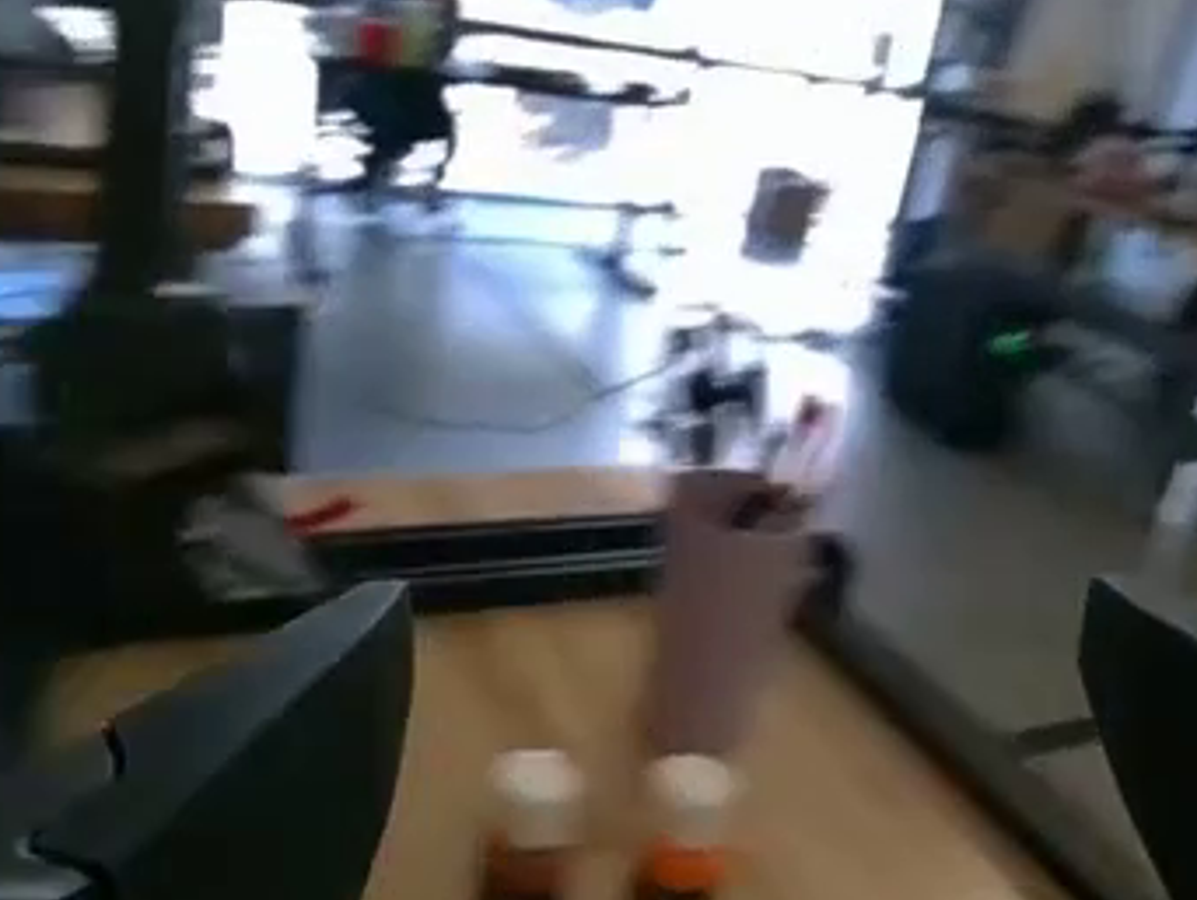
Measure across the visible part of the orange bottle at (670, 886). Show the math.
True span: about 3.0 cm
Edge pixels: (634, 881), (716, 894)
Span in the image = sqrt((716 - 634)^2 + (894 - 881)^2) = 83 px
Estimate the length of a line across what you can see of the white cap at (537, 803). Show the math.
True span: about 3.2 cm
Edge pixels: (537, 751), (537, 849)
Span in the image = 849 - 751 = 98 px
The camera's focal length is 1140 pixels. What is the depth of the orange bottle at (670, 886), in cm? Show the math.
Distance = focal length * true span / span in the image = 1140 * 3.0 / 83 = 41.2 cm
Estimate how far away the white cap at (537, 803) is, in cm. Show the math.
Distance = focal length * true span / span in the image = 1140 * 3.2 / 98 = 37.2 cm
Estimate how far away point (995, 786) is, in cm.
56.8
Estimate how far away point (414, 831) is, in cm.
48.9
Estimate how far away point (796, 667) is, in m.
0.67
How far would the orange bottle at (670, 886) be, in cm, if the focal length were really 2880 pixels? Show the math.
Distance = focal length * true span / span in the image = 2880 * 3.0 / 83 = 104.1 cm
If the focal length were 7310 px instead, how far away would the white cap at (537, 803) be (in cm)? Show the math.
Distance = focal length * true span / span in the image = 7310 * 3.2 / 98 = 238.7 cm
